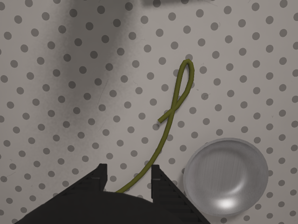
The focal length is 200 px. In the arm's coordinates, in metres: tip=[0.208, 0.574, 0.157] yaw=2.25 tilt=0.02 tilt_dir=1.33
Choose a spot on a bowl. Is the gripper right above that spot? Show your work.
Bowl: at (225, 177)
Where the gripper would land: (137, 128)
Error right in the picture: about 0.106 m
Error up in the picture: about -0.057 m
Picture right, in the arm's axes = (cos(yaw), sin(yaw)) = (cos(2.25), sin(2.25)) = (-0.628, 0.778)
Picture up, in the arm's axes = (-sin(yaw), cos(yaw)) = (-0.778, -0.628)
Move = error right * picture right + error up * picture up = 0.106 * (-0.628, 0.778) + (-0.057) * (-0.778, -0.628) = (-0.022, 0.118) m
Goal = tip + move = (0.208, 0.574) + (-0.022, 0.118) = (0.186, 0.692) m
Length of the move = sqrt((-0.022)^2 + 0.118^2) = 0.120 m
Lined up (within 0.02 m)? 0.120 >= 0.02, so no
